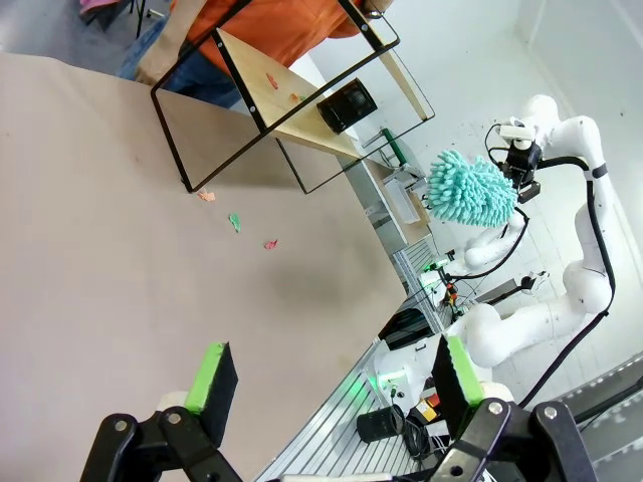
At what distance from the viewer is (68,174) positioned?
0.325 metres

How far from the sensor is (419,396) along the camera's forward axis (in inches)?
41.93

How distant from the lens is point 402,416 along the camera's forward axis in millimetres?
926

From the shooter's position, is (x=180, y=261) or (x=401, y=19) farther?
(x=401, y=19)

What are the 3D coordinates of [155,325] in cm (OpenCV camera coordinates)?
(-18.3, 7.0, 34.8)

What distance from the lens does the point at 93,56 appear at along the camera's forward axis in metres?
1.675

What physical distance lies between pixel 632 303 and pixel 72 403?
13.727ft

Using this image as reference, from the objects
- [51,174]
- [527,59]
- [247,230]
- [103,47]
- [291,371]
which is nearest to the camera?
[51,174]

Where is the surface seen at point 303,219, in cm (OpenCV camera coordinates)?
(-5.6, -8.9, 80.6)

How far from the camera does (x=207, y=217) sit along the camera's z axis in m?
0.515

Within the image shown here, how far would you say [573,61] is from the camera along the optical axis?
7.644 feet

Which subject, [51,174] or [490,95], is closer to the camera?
[51,174]

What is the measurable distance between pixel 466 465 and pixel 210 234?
0.486 metres

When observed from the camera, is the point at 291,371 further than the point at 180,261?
Yes

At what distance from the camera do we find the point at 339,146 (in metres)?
0.676

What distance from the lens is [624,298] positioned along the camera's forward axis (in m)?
2.809

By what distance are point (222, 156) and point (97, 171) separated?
0.289m

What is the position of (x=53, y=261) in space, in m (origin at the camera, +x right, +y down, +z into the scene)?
(-0.259, 0.002, 0.273)

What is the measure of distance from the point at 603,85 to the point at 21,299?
340.3 centimetres

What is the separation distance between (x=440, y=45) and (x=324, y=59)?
4.637 feet

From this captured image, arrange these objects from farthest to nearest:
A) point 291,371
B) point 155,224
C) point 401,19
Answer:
point 401,19 > point 291,371 > point 155,224

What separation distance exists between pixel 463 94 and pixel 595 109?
142.7 centimetres

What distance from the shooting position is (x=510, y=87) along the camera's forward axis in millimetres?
3161
